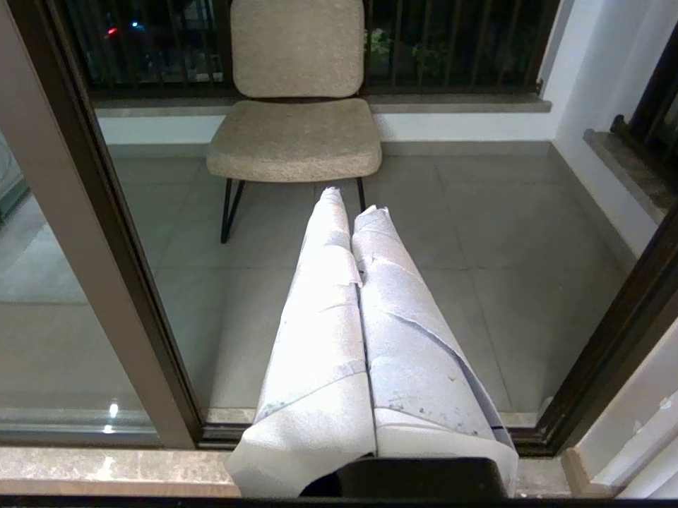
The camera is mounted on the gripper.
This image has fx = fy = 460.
Input: I'm trying to figure out if the spot at pixel (x=660, y=305) or the spot at pixel (x=282, y=92) is closer to the camera. Which?
Output: the spot at pixel (x=660, y=305)
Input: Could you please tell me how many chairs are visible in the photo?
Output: One chair
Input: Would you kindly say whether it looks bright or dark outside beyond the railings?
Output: It looks dark
Input: Looking at this photo, what's the depth of the spot at pixel (x=169, y=32)? Answer in m.
Output: 2.04 meters
Input: depth of the spot at pixel (x=82, y=470)
Answer in m.
Output: 1.11 meters
Input: What distance is the stone threshold seen at (x=34, y=466) from the camera at? Answer in m.
Output: 1.11 meters
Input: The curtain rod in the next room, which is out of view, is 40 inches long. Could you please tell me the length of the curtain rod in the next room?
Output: 40 inches
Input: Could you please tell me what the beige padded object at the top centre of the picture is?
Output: A chair
